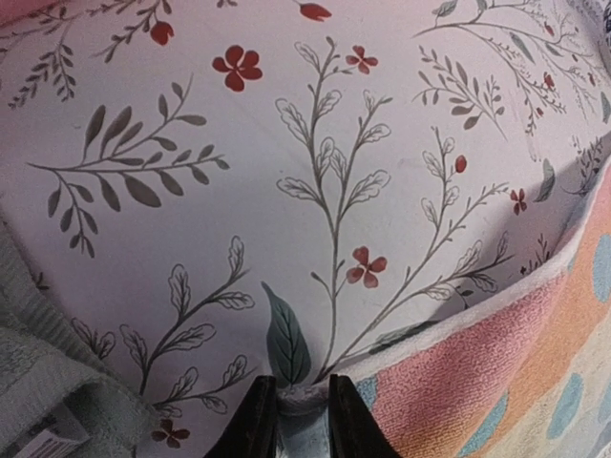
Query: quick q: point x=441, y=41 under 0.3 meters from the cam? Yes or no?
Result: Yes
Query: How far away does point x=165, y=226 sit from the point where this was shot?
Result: Depth: 91 millimeters.
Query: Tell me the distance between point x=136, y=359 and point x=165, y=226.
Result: Roughly 43 millimeters in a straight line.
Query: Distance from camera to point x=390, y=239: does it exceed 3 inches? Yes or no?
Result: Yes
